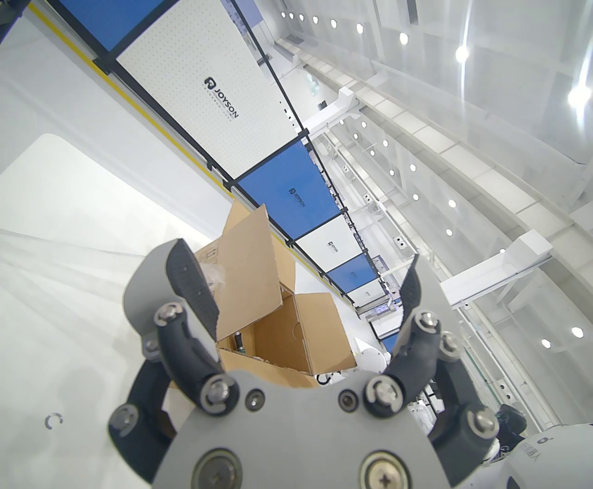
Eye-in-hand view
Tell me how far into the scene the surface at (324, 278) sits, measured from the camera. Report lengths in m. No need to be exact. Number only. 5.0
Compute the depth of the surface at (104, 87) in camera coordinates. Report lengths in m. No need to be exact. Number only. 1.5
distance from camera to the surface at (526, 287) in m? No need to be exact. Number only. 7.3
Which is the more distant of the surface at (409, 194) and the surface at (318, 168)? surface at (409, 194)
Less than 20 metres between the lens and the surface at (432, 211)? yep
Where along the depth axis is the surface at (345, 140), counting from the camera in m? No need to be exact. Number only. 11.3
